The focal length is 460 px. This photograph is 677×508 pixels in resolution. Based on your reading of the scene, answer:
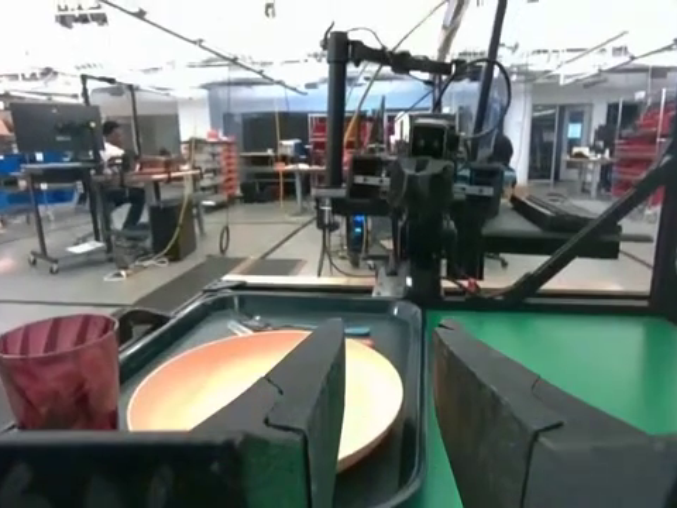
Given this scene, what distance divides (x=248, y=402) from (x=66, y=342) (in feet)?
1.220

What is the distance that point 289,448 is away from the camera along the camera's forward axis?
0.048m

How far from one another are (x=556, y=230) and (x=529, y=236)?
8.0cm

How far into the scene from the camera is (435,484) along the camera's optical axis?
0.371 meters

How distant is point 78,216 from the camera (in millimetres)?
5077

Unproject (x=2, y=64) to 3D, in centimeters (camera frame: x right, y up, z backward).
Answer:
(-385.4, 217.2, -525.3)

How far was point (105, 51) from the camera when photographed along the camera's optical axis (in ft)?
18.138

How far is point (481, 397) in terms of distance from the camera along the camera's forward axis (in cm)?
7.2

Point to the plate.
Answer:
(209, 384)

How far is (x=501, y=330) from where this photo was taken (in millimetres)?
703

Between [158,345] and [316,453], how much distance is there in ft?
2.022

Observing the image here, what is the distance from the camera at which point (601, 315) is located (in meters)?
0.766

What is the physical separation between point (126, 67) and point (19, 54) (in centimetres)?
112.5

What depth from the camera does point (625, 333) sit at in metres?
0.683

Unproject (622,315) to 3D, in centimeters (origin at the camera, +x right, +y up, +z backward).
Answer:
(48.4, -10.5, -76.4)

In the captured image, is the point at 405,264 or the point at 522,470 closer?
the point at 522,470

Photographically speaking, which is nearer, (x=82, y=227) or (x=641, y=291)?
(x=641, y=291)

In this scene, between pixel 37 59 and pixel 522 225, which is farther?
pixel 37 59
